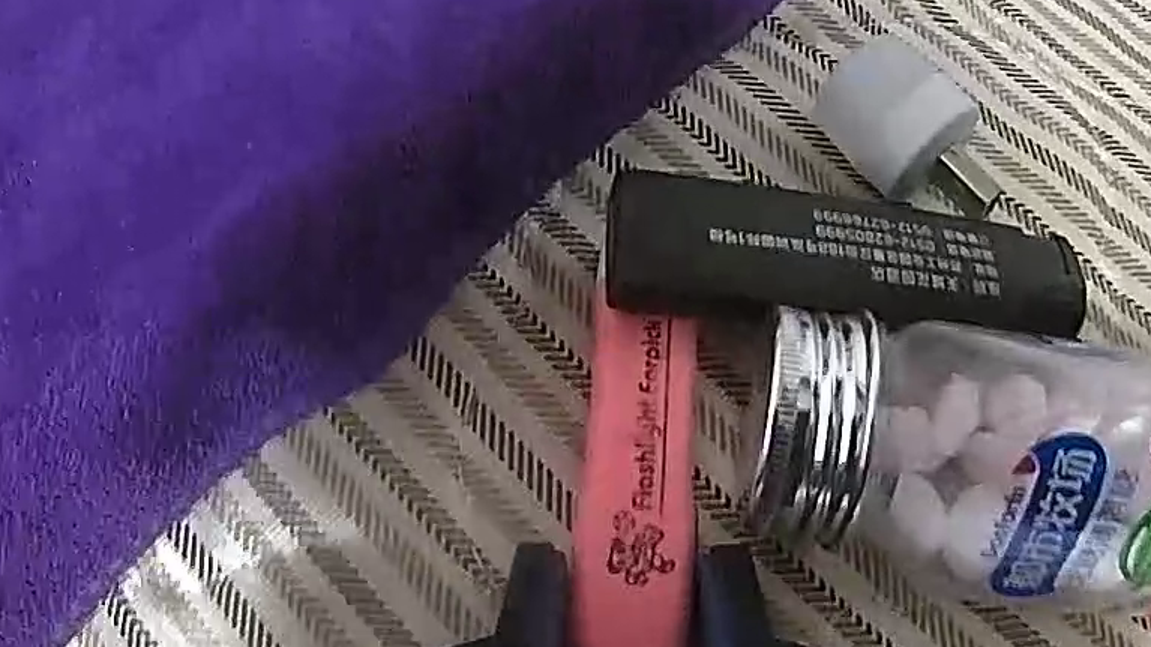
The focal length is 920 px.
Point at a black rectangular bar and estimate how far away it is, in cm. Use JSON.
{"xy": [841, 258], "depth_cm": 12.9}
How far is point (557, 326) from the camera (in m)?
0.145
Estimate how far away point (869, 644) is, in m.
0.124
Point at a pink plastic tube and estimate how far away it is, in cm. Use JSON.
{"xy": [638, 499], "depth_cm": 12.1}
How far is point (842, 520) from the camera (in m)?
0.109
